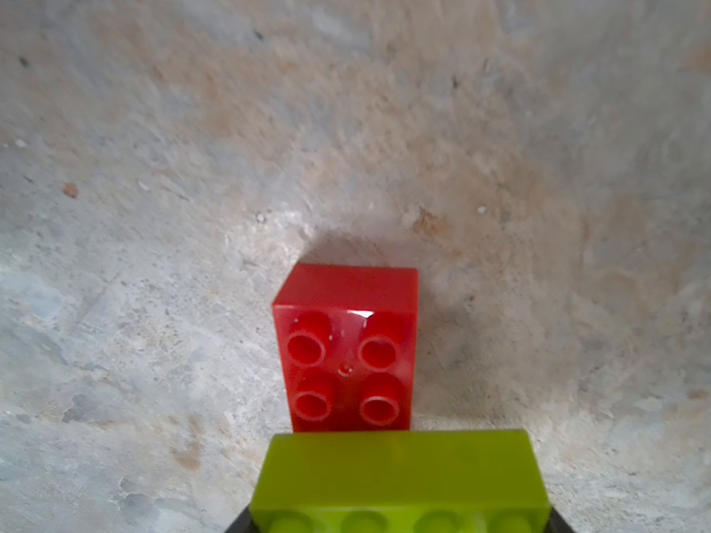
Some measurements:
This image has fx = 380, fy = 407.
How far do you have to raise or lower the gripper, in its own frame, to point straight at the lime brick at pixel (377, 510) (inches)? Up by 0.7 inches.
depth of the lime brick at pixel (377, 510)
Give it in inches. Approximately 3.0 inches.
